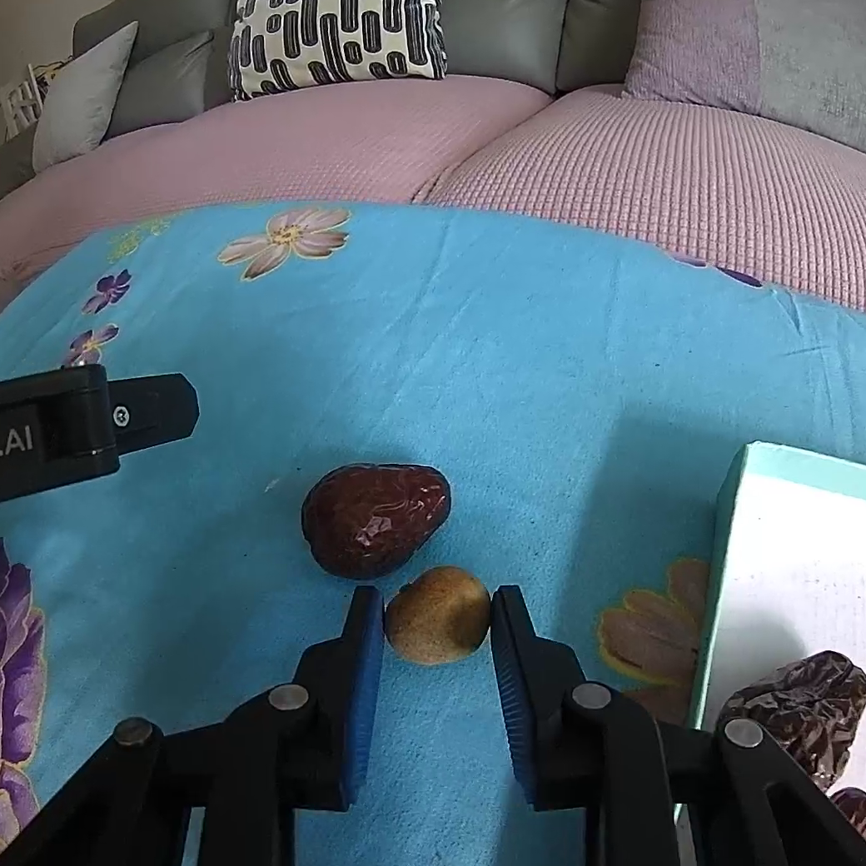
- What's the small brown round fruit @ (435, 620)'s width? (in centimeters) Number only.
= 2.6
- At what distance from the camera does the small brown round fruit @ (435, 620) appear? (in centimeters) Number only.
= 11.2
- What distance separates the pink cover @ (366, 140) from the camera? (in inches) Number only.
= 16.2
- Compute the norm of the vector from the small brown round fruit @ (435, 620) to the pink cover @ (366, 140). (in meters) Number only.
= 0.464
